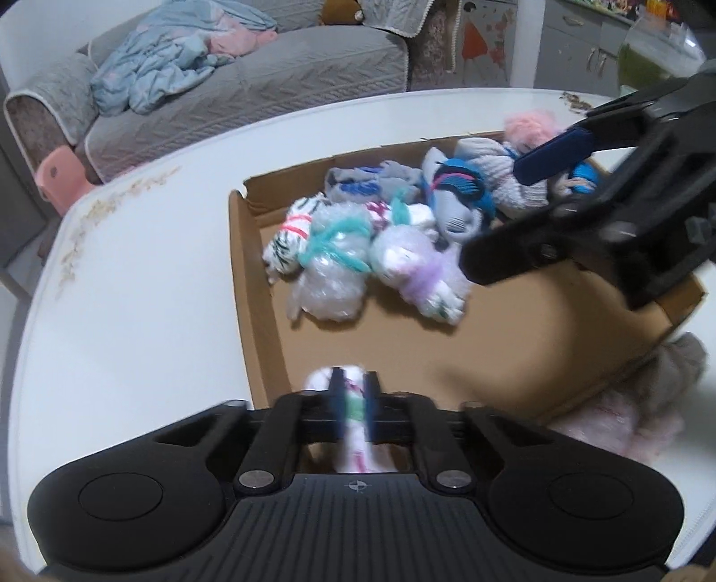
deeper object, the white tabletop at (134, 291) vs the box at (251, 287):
the white tabletop
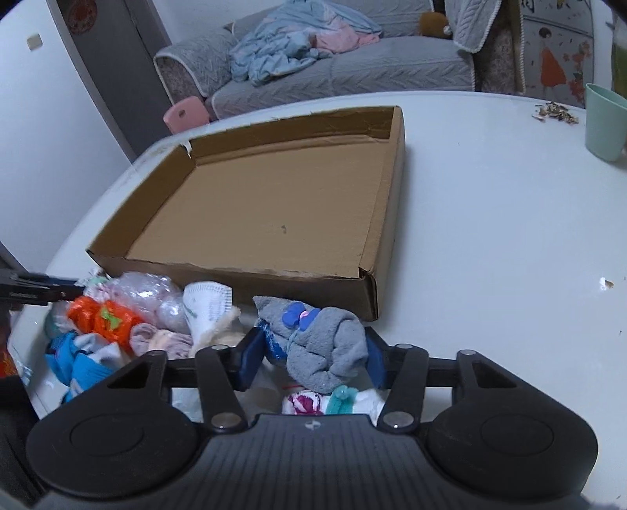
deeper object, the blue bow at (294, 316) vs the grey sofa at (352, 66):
the grey sofa
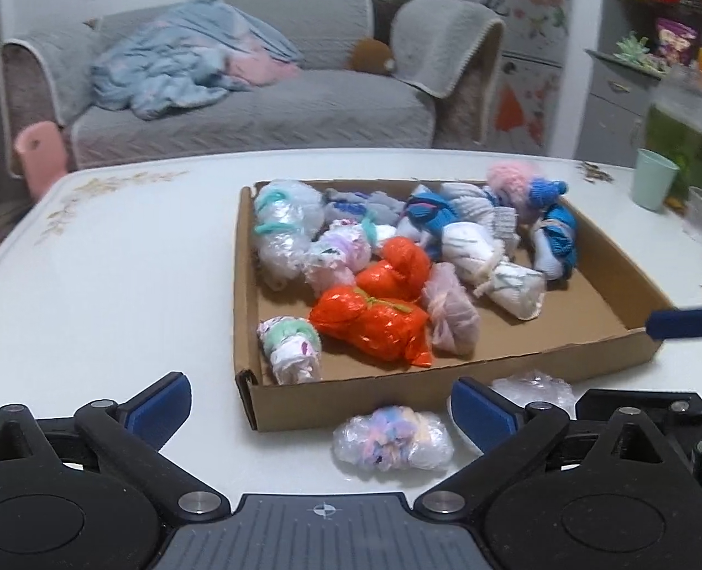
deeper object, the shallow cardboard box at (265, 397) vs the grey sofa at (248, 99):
the grey sofa
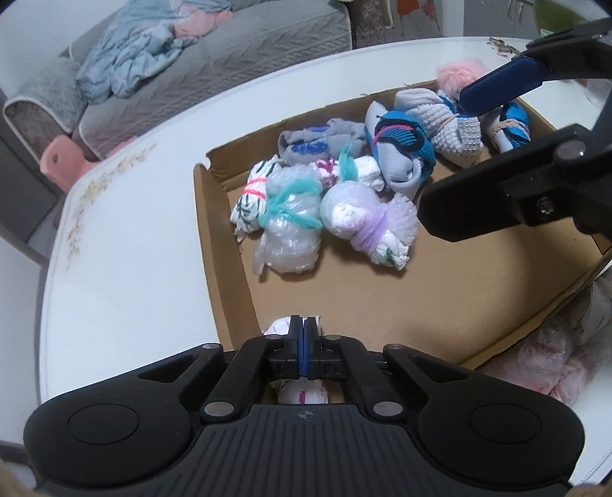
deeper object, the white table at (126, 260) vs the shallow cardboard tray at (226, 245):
the white table
